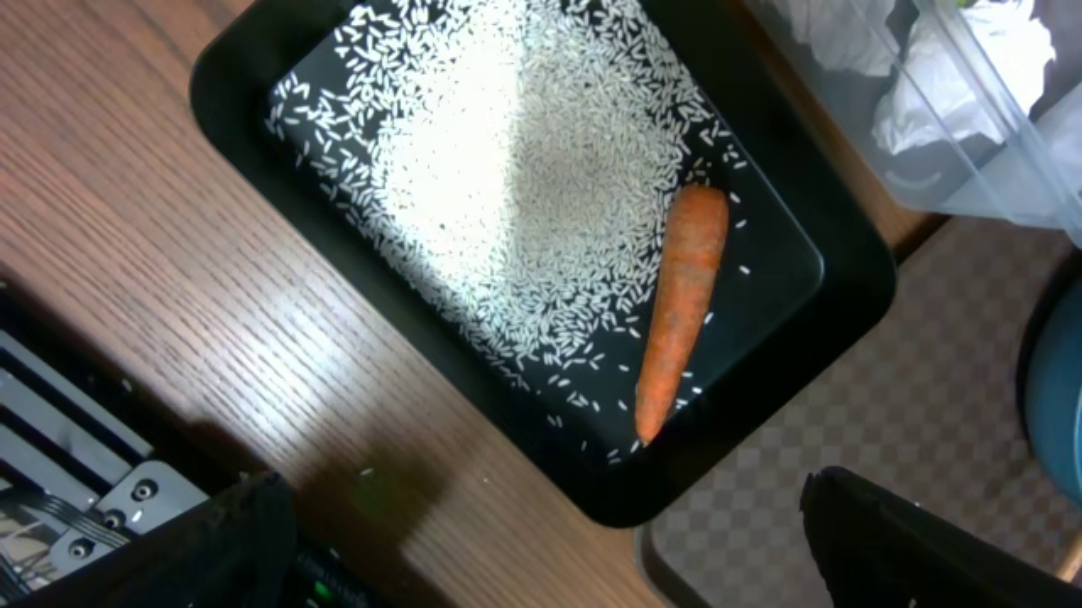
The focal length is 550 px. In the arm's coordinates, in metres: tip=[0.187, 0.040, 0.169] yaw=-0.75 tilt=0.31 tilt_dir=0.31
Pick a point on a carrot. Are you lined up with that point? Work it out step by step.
Carrot: pixel (697, 230)
Spot straight below the gripper: (485, 306)
Gap right in the image ~ 0.094 m
Gap up in the image ~ 0.038 m
Image right, in the arm's axes = (cos(yaw), sin(yaw)) = (cos(-0.75), sin(-0.75)) = (0.732, -0.682)
Image up, in the arm's axes = (-sin(yaw), cos(yaw)) = (0.682, 0.732)
Move = gap right * image right + gap up * image up = 0.094 * (0.732, -0.682) + 0.038 * (0.682, 0.732) = (0.095, -0.036) m
Goal = tip + move = (0.187, 0.040) + (0.095, -0.036) = (0.282, 0.004) m
Length of the move = sqrt(0.095**2 + (-0.036)**2) = 0.102 m
Lined up (within 0.02 m)? 0.102 >= 0.02, so no
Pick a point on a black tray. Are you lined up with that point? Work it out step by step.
Black tray: pixel (802, 311)
Spot straight below the gripper: (485, 306)
Gap right in the image ~ 0.167 m
Gap up in the image ~ -0.004 m
Image right, in the arm's axes = (cos(yaw), sin(yaw)) = (cos(-0.75), sin(-0.75)) = (0.732, -0.682)
Image up, in the arm's axes = (-sin(yaw), cos(yaw)) = (0.682, 0.732)
Move = gap right * image right + gap up * image up = 0.167 * (0.732, -0.682) + (-0.004) * (0.682, 0.732) = (0.120, -0.117) m
Goal = tip + move = (0.187, 0.040) + (0.120, -0.117) = (0.307, -0.077) m
Length of the move = sqrt(0.120**2 + (-0.117)**2) = 0.168 m
Lined up (within 0.02 m)? 0.168 >= 0.02, so no
